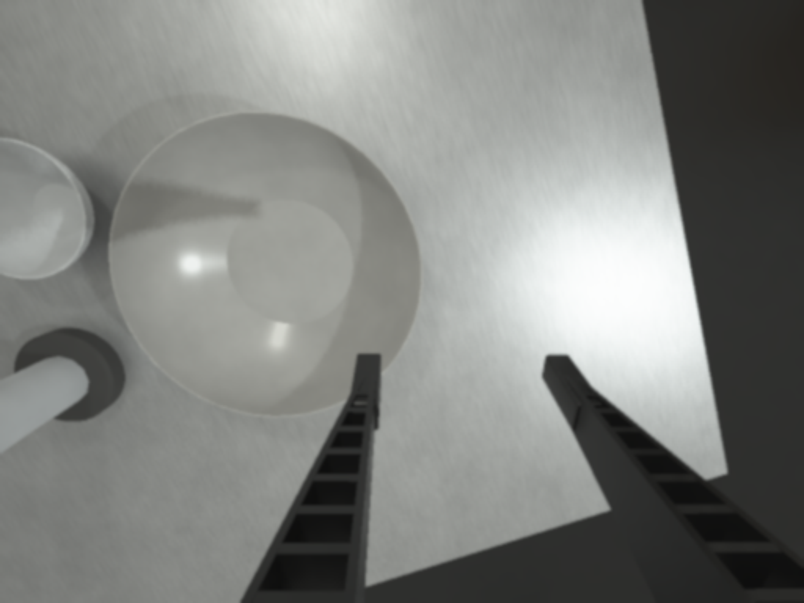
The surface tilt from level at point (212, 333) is 40 deg.
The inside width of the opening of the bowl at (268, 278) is 23.1 cm.
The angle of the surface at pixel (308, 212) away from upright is 88 deg.
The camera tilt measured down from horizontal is 76 deg.
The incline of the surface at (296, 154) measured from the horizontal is 42 deg.
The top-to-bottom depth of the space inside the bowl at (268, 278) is 6.8 cm.
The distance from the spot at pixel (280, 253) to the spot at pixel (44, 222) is 20.6 cm.
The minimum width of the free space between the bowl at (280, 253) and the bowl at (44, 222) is 3.6 cm.
